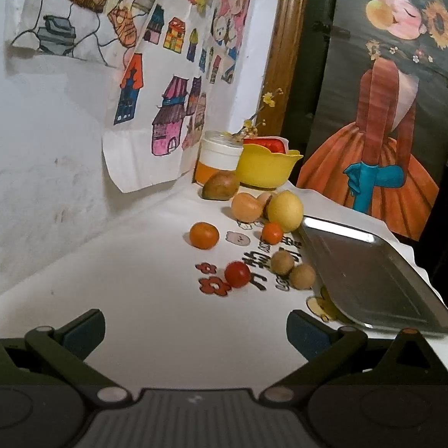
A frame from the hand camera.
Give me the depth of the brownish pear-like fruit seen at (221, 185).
Looks like 48.1 cm.
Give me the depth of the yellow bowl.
Looks like 58.6 cm.
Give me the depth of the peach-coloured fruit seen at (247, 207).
Looks like 41.1 cm.
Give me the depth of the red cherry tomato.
Looks like 25.8 cm.
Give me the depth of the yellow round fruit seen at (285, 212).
Looks like 40.4 cm.
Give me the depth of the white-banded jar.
Looks like 52.9 cm.
